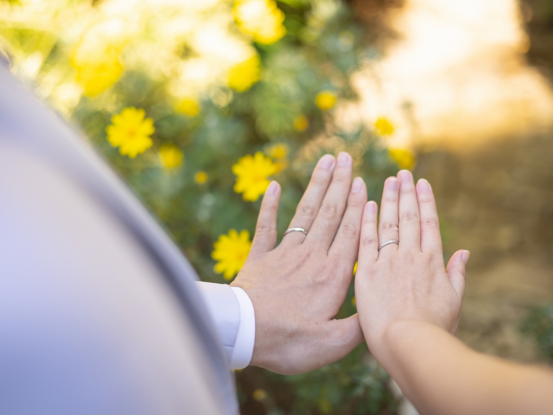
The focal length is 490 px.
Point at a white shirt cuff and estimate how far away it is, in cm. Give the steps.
Position in the image: (244, 331)
Edge pixels: (242, 368), (244, 290)
Apparent size = sqrt((244 - 242)**2 + (368 - 290)**2) = 78 px
True size ~ 6.8 cm
Depth = focal length * true size / apparent size = 490 * 6.8 / 78 = 42.7 cm
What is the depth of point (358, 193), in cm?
49.8
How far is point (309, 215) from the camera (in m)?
0.500
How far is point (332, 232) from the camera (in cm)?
48.9
